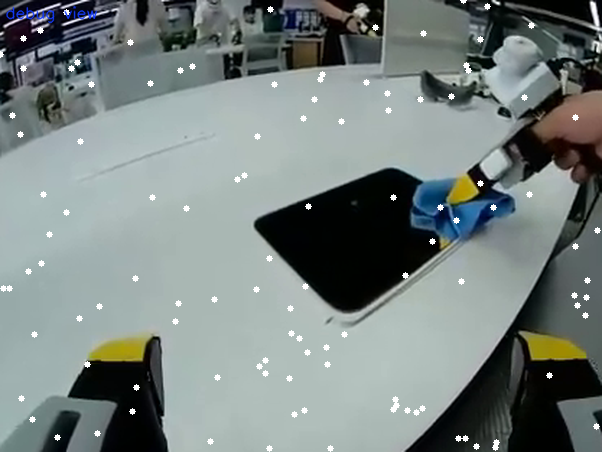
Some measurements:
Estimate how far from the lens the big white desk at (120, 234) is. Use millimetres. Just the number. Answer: 346
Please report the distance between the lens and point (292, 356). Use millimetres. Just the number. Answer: 218
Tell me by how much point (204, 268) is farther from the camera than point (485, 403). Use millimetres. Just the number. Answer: 130
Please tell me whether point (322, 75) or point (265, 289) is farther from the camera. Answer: point (322, 75)
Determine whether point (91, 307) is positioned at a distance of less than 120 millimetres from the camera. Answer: No
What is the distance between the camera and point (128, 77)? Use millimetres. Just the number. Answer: 960
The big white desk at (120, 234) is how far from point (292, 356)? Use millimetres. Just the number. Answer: 274
